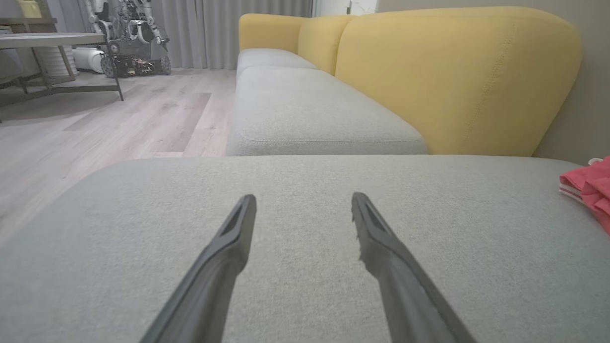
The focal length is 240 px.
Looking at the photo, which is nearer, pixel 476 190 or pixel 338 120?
pixel 476 190

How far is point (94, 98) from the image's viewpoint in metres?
1.860

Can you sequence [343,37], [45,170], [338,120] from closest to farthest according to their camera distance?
1. [338,120]
2. [45,170]
3. [343,37]

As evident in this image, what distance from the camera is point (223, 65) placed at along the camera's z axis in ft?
11.294

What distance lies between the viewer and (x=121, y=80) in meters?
2.446

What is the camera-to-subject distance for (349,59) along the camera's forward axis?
1.325 metres

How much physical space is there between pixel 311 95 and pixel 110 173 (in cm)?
64.5

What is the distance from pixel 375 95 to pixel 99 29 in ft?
10.726

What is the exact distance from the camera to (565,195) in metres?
0.374

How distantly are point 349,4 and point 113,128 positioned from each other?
2028mm

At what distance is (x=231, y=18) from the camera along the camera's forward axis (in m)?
3.183

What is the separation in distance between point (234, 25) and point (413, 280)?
3.859 metres

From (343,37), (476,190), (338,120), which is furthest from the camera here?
(343,37)

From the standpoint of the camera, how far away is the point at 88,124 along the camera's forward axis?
141.3cm

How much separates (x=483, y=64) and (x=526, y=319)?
0.603 m

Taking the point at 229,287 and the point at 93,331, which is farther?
the point at 93,331

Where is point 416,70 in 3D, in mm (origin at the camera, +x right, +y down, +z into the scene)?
(367, -334, 805)

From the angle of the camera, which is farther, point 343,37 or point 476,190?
point 343,37

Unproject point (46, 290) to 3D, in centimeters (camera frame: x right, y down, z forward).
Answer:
(-22.5, 10.3, 19.1)

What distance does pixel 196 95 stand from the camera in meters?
2.124

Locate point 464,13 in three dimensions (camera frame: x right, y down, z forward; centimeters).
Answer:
(44.8, -44.5, 67.6)

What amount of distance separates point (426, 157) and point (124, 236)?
49.6 centimetres

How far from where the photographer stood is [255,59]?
1.835 m
